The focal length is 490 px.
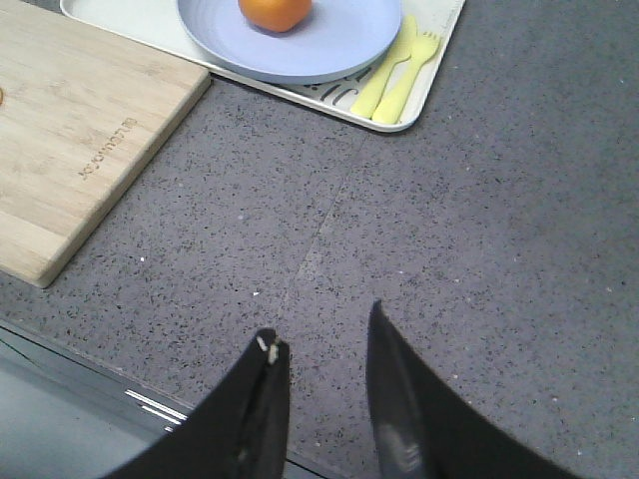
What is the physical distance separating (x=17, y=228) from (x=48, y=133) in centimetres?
9.0

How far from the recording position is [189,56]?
0.463 meters

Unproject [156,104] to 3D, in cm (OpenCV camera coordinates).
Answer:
(-13.8, -10.7, 42.6)

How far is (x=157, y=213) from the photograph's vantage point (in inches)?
15.30

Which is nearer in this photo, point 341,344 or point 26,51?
point 341,344

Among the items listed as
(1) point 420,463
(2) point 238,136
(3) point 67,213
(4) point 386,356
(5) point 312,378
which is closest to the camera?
(1) point 420,463

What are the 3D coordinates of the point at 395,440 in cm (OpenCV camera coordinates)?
(1.4, 3.6, 8.4)

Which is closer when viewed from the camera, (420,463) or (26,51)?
(420,463)

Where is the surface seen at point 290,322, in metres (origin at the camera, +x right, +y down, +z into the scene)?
(-0.019, 0.067, 0.349)

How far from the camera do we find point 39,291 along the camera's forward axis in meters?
0.348

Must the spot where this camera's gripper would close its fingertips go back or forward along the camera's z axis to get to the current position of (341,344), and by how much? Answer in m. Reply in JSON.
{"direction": "forward", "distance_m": 0.227}

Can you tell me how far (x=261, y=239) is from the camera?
1.257 feet

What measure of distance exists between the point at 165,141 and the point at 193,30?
125 mm

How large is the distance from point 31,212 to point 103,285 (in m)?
0.078

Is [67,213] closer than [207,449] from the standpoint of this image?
No

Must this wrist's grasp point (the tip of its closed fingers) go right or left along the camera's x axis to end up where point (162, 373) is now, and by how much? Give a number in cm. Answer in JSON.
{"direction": "left", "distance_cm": 10.4}

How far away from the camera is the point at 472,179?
0.431m

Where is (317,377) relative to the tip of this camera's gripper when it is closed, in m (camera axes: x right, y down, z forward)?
(-0.002, 0.069, 0.214)

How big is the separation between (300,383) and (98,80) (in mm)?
315

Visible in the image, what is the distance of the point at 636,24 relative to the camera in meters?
0.572

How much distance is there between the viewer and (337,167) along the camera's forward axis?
42.6cm

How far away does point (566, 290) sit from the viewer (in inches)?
15.00

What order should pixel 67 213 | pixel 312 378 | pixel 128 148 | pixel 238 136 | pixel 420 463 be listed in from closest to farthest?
1. pixel 420 463
2. pixel 312 378
3. pixel 67 213
4. pixel 128 148
5. pixel 238 136

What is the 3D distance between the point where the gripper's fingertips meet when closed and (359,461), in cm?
22.2

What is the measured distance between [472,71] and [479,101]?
0.139ft

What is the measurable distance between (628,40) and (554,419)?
449 mm

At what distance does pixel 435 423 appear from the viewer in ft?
0.240
